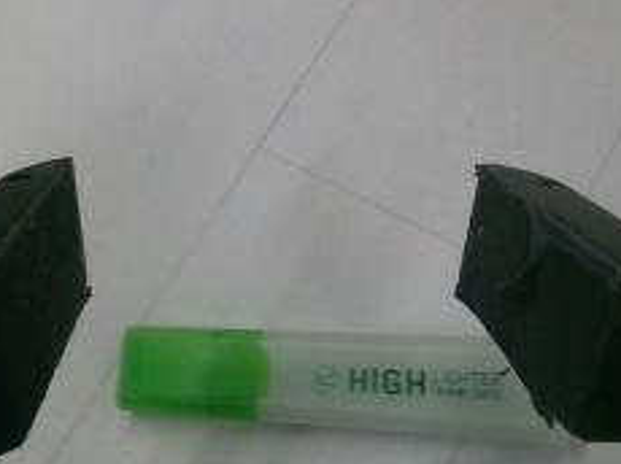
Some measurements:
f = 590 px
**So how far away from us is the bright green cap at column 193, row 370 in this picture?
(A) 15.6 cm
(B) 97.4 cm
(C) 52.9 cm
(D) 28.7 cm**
A

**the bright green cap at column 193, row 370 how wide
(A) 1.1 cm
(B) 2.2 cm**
B

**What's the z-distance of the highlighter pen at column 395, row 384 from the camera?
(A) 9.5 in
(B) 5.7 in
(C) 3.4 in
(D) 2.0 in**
B

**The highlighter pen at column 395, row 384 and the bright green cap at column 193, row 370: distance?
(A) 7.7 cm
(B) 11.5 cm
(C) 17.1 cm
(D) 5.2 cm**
D

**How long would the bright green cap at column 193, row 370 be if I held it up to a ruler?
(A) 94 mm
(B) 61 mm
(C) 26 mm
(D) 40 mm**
D

